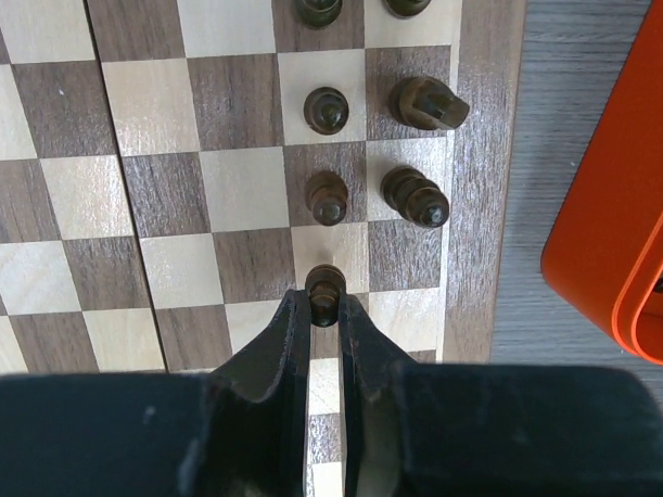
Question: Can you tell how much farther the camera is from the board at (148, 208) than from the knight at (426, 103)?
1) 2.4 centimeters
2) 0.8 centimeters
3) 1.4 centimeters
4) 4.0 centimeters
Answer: 4

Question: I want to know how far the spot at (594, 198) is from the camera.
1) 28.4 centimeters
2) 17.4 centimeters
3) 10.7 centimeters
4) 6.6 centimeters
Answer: 2

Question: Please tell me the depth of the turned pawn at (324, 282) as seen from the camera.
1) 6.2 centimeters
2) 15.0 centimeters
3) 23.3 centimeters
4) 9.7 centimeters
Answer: 2

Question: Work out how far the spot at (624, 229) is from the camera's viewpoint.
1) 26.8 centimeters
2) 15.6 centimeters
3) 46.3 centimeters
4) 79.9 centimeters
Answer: 2

